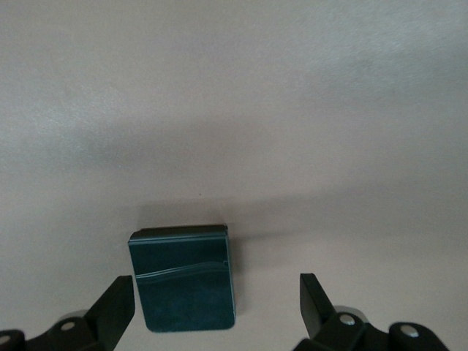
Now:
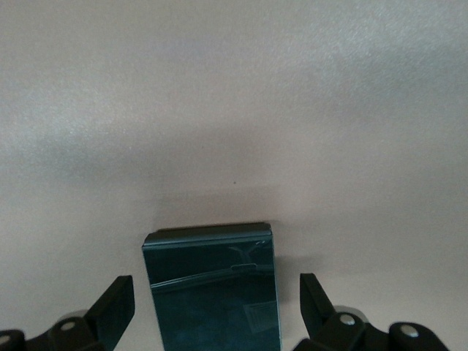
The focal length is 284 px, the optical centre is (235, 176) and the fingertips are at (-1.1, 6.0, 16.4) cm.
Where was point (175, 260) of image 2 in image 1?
[154, 255]
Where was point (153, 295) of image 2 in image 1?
[137, 284]
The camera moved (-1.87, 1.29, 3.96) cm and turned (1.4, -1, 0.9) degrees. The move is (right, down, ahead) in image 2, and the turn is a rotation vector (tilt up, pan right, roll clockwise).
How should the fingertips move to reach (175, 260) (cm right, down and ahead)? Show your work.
Match in image 1: (154, 255)
Lens distortion: small
With the camera's turn undone = (154, 255) rotated by (-1.4, 1, -0.9) degrees = (160, 263)
Disparity in x = 160 − 175 = -15 px
Pixels from centre = 160 − 235 = -75 px
Depth = (focal length × move right − pixels from centre × move ahead) / disparity = (284 × (-1.87) − (-75) × 3.96) / (-15) = (-531.08 − (-297)) / (-15) = -234.08 / (-15) = 15.6 cm
Right of the camera = (x − centre x) × depth / focal length = (175 − 235) × 15.6 / 284 = -3.3 cm
Down from the camera = (y − centre y) × depth / focal length = (260 − 176) × 15.6 / 284 = 4.6 cm
From the fingertips = (right, down, depth) − fingertips = (-3.3, 4.6, 15.6) − (-1.1, 6.0, 16.4) = (-2.2, -1.4, -0.8) cm
Between the fingers? maybe
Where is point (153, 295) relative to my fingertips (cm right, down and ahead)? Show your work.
Match in image 1: (137, 284)
Lens distortion: small
With the camera's turn undone = (137, 284) rotated by (-1.4, 1, -0.9) degrees = (143, 293)
Disparity in x = 143 − 153 = -10 px
Pixels from centre = 143 − 235 = -92 px
Depth = (focal length × move right − pixels from centre × move ahead) / disparity = (284 × (-1.87) − (-92) × 3.96) / (-10) = (-531.08 − (-364.32)) / (-10) = -166.76 / (-10) = 16.7 cm
Right of the camera = (x − centre x) × depth / focal length = (153 − 235) × 16.7 / 284 = -4.8 cm
Down from the camera = (y − centre y) × depth / focal length = (295 − 176) × 16.7 / 284 = 7.0 cm
From the fingertips = (right, down, depth) − fingertips = (-4.8, 7.0, 16.7) − (-1.1, 6.0, 16.4) = (-3.7, 1.0, 0.3) cm
Between the fingers? maybe
